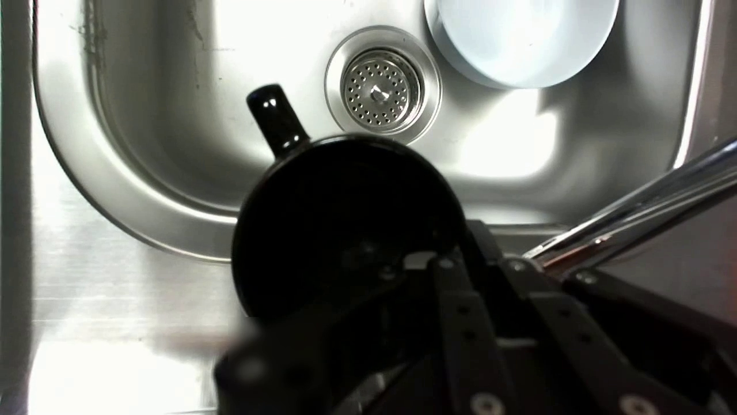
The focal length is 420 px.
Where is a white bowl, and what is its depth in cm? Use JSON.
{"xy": [520, 43], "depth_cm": 44.9}
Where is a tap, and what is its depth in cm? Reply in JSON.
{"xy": [638, 207], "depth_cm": 27.4}
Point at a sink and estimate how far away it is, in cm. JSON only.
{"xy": [115, 192], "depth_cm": 23.8}
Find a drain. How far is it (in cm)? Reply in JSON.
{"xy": [380, 92], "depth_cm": 43.7}
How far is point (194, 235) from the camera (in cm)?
24.9
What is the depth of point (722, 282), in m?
0.432
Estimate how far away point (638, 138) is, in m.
0.390
